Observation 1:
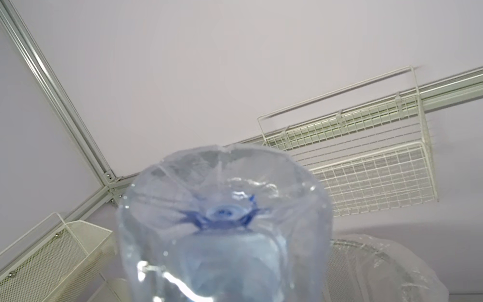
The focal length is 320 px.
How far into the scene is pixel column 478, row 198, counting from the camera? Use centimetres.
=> 55.5 cm.
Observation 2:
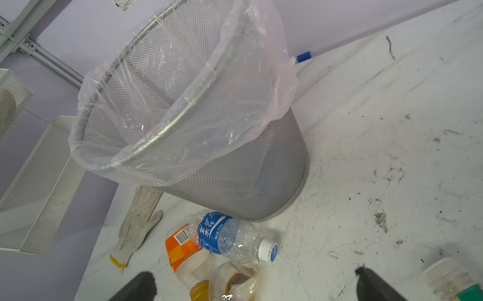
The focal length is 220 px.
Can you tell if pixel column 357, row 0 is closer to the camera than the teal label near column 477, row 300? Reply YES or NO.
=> NO.
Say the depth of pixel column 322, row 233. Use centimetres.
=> 33.3 cm.
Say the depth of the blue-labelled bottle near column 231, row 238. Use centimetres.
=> 35.1 cm.
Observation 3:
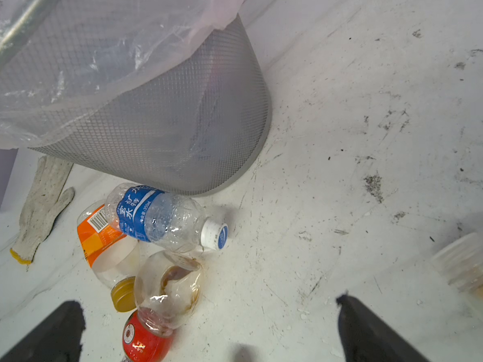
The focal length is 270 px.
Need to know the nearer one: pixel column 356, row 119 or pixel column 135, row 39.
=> Pixel column 135, row 39.
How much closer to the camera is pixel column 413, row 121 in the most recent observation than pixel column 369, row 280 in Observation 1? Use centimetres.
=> 13.5 cm.
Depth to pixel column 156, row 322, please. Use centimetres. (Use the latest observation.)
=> 29.4 cm.
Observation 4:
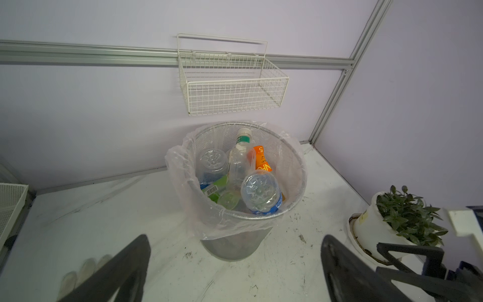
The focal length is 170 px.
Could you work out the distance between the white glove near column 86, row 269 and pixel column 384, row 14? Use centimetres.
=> 116.2 cm.
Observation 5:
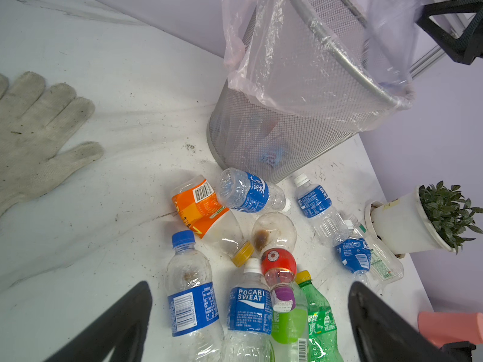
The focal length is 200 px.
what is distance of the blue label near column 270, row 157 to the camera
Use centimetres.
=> 34.3 cm.
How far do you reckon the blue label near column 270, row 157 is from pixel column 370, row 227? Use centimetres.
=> 41.7 cm.
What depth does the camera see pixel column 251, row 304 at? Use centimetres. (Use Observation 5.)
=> 27.3 cm.
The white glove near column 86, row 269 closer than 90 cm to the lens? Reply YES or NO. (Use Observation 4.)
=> YES.
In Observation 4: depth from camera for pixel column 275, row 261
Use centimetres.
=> 49.0 cm.
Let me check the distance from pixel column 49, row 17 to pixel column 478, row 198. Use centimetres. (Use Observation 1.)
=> 90.4 cm.
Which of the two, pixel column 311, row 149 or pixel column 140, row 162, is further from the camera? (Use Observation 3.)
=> Pixel column 311, row 149.
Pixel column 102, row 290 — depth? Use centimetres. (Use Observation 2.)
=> 55.3 cm.
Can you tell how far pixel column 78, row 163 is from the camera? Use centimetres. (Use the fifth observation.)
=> 29.3 cm.
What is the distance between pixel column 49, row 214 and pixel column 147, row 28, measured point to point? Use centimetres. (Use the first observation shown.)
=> 44.2 cm.
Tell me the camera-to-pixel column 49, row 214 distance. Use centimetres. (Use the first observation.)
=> 72.0 cm.
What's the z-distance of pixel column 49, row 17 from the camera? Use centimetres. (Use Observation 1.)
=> 71.8 cm.
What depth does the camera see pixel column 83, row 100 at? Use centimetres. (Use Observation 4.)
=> 45.1 cm.
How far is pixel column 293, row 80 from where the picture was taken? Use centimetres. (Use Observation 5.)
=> 21.9 cm.
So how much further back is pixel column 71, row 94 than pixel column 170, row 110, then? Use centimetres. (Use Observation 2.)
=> 56.3 cm.
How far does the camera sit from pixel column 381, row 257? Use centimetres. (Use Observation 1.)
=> 40.8 cm.
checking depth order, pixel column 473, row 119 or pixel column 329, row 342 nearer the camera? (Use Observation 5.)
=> Pixel column 329, row 342.
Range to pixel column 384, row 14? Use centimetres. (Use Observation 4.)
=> 60.0 cm.
